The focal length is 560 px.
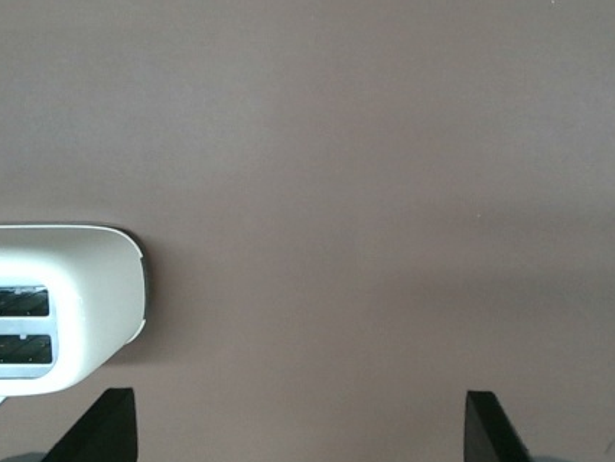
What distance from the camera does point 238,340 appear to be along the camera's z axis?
644 mm

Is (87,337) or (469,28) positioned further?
(469,28)

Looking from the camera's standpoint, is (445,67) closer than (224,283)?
Yes

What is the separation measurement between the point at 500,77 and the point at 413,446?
43.2 centimetres

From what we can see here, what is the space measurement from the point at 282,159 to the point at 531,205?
11.13 inches

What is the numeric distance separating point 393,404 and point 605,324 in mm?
260

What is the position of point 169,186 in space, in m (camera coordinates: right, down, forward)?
(-0.152, -0.049, 0.625)

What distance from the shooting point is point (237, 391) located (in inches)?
25.65

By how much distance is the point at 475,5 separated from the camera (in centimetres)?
58.7

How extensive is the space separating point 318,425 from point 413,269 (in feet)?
0.695

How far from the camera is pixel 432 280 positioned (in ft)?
2.056

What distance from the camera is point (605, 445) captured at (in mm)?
643

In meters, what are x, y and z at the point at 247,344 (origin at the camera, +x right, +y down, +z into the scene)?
(-0.067, 0.128, 0.644)

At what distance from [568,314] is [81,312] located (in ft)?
1.671

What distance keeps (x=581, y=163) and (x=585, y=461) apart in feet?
1.144

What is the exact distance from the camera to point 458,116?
603 millimetres

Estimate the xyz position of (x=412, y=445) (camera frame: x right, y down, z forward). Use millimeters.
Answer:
(122, 249, 652)

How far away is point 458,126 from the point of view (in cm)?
60.4

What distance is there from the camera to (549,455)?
646 mm

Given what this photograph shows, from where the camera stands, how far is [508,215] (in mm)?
614
